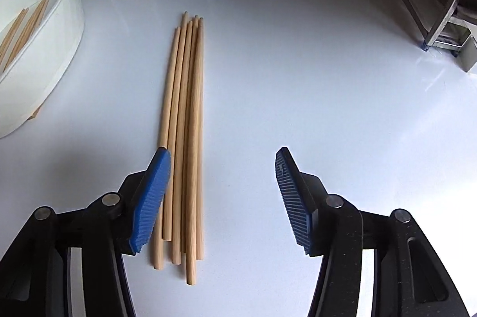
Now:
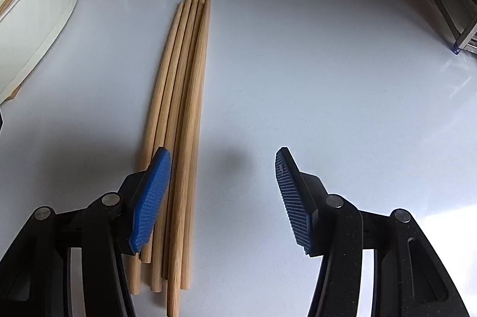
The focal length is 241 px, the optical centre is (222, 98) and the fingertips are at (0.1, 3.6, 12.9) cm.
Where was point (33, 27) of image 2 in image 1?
[51, 54]
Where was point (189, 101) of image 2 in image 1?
[192, 114]
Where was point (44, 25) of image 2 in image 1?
[60, 51]
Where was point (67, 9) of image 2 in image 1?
[77, 35]
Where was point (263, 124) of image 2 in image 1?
[255, 130]
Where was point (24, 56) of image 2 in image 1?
[44, 80]
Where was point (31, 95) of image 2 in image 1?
[50, 114]
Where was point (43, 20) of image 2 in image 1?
[59, 47]
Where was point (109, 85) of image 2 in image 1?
[122, 105]
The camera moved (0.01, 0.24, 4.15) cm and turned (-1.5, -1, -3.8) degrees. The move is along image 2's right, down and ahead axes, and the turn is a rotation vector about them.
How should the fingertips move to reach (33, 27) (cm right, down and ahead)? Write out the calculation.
In image 1: (51, 54)
Lens distortion: too large to triangulate
Depth ≈ 16.2 cm
Right of the camera ≈ -17.4 cm
Down from the camera ≈ -6.5 cm
Offset = (right, down, depth) - fingertips = (-17.4, -6.5, 16.2) - (0.1, 3.6, 12.9) = (-17.5, -10.1, 3.3) cm
Would the fingertips close on that exact spot? no
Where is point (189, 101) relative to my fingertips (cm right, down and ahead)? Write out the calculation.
In image 1: (192, 114)
Lens distortion: small
Without the rotation = (192, 114) rotated by (1.5, 1, 3.8) degrees = (196, 106)
Disparity in x = 196 - 189 = 7 px, too small to triangulate
Depth ≈ 15.8 cm
Right of the camera = (x - centre x) × depth / focal length = (189 - 222) × 15.8 / 241 = -2.2 cm
Down from the camera = (y - centre y) × depth / focal length = (101 - 98) × 15.8 / 241 = 0.2 cm
Offset = (right, down, depth) - fingertips = (-2.2, 0.2, 15.8) - (0.1, 3.6, 12.9) = (-2.3, -3.4, 2.9) cm
Would the fingertips close on that exact spot? no
